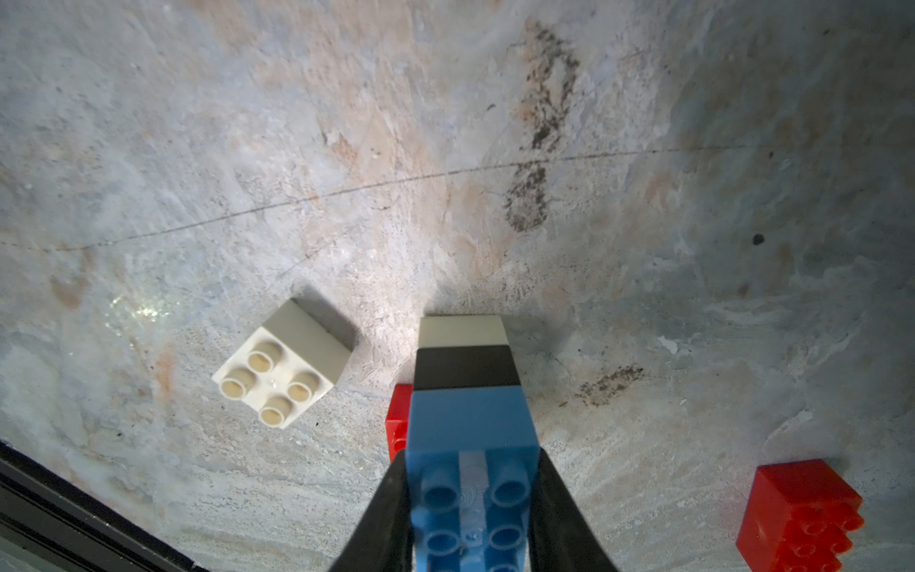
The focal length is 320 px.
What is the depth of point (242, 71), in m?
0.09
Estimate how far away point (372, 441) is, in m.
0.15
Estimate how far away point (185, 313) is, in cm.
12.5
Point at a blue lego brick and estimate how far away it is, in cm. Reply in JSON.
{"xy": [472, 439], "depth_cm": 7.9}
